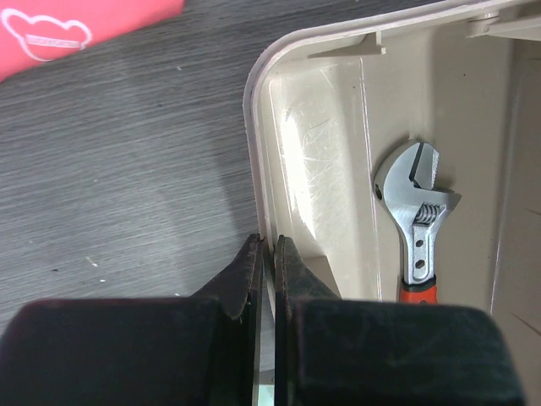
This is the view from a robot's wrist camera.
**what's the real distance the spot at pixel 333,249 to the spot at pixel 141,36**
19.7 cm

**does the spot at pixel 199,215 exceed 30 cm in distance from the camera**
no

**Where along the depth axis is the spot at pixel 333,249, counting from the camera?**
26.7 cm

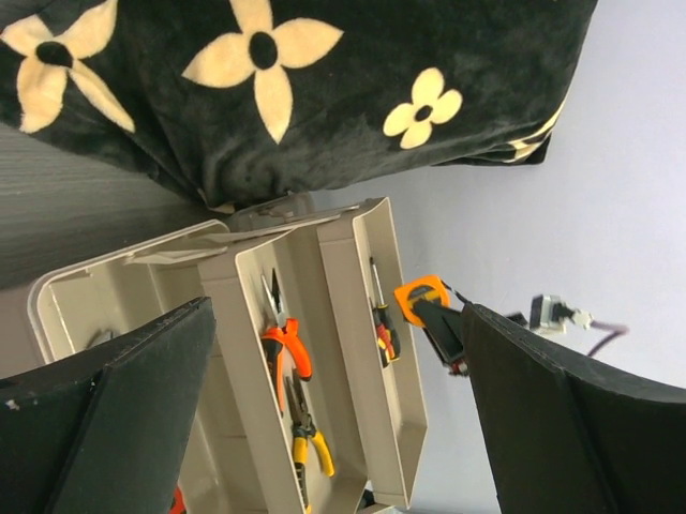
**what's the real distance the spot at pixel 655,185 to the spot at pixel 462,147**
36.2 cm

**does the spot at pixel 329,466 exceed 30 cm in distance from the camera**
yes

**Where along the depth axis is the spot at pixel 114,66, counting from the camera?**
42.1 cm

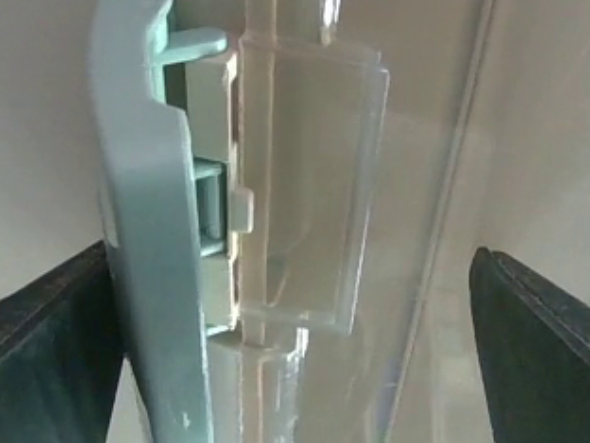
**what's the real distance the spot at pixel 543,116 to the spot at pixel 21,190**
12.0 cm

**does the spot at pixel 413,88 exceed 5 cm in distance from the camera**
yes

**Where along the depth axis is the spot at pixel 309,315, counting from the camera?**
16.8 cm

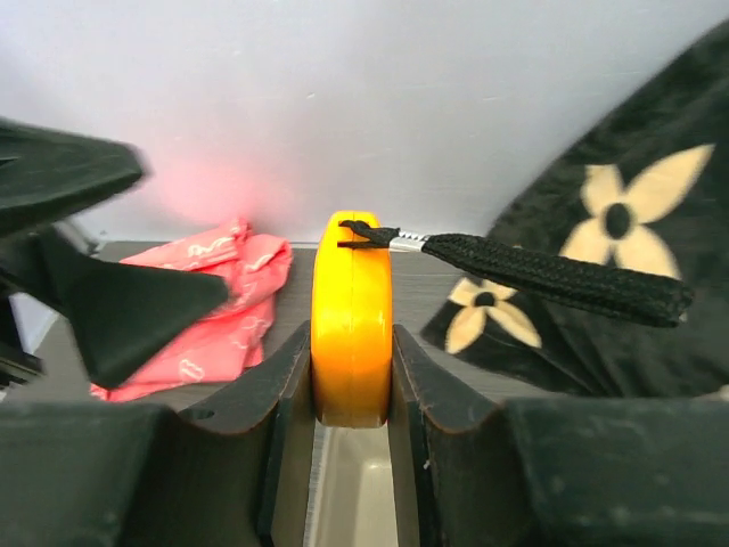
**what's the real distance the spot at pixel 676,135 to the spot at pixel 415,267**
33.5 cm

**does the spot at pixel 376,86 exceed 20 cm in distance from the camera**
yes

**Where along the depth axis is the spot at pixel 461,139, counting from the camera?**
51.0 cm

